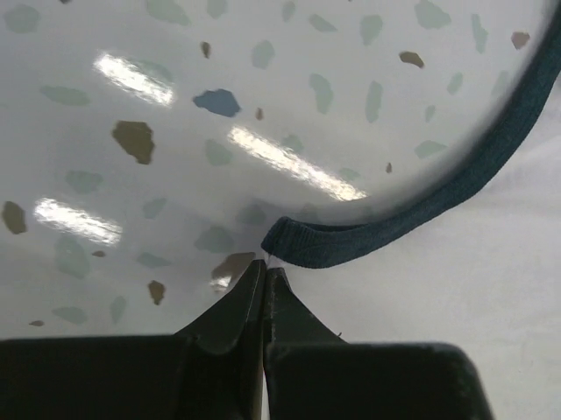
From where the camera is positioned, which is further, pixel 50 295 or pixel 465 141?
pixel 465 141

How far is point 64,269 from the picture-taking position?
149mm

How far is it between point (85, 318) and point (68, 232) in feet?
0.136

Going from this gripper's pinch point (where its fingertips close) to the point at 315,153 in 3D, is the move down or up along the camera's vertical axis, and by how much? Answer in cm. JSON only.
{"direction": "up", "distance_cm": 5.3}

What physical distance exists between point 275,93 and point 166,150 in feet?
0.178

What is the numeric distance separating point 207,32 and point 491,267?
0.675 feet

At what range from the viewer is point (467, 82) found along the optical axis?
176 millimetres

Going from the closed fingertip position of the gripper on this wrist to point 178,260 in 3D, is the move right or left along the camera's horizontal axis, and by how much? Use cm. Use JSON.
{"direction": "left", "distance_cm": 4.3}

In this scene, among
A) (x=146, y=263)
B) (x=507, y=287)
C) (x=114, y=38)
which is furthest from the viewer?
(x=507, y=287)

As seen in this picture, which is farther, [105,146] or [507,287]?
[507,287]

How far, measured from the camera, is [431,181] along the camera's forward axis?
18.5 cm

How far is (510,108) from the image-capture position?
186 mm

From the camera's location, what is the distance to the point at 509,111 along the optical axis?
186 millimetres

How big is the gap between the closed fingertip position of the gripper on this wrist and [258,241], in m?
0.023

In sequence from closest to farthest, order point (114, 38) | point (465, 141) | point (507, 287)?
point (114, 38) < point (465, 141) < point (507, 287)

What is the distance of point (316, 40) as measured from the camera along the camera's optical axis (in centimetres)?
15.3

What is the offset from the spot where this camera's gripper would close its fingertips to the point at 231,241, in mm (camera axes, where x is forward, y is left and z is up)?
(17, 18, 11)

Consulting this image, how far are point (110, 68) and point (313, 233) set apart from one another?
0.370ft

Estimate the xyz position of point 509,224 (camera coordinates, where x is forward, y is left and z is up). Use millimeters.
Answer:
(206, -136, -7)

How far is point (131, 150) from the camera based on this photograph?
0.144 m

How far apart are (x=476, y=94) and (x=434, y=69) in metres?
0.029

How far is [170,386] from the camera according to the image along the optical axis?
0.109 ft

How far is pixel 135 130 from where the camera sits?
0.469 ft

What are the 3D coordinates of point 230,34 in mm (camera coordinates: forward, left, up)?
(143, 24, 75)

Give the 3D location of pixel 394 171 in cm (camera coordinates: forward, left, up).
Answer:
(17.8, -5.6, 2.1)

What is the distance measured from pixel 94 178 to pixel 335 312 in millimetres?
137
